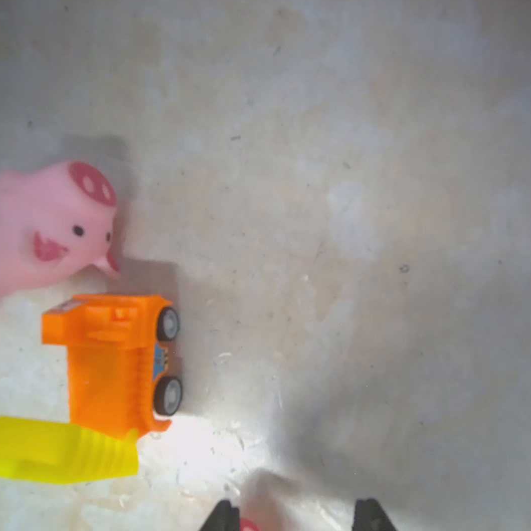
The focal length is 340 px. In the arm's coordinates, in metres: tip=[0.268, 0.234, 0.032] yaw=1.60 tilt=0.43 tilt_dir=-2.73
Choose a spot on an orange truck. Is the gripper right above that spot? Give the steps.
Orange truck: at (116, 333)
Going straight down, the gripper lands at: (324, 462)
Error right in the image ≈ -0.055 m
Error up in the image ≈ 0.044 m
Image right, in the arm's axes = (cos(yaw), sin(yaw)) = (cos(1.60), sin(1.60)) = (-0.029, 1.000)
Image up, in the arm's axes = (-sin(yaw), cos(yaw)) = (-1.000, -0.029)
Move = error right × image right + error up × image up = -0.055 × (-0.029, 1.000) + 0.044 × (-1.000, -0.029) = (-0.042, -0.056) m
New position = tip + move = (0.268, 0.234) + (-0.042, -0.056) = (0.226, 0.178) m
Distance to move = √((-0.042)² + (-0.056)²) = 0.070 m
Lined up (within 0.02 m)? 0.070 ≥ 0.02, so no
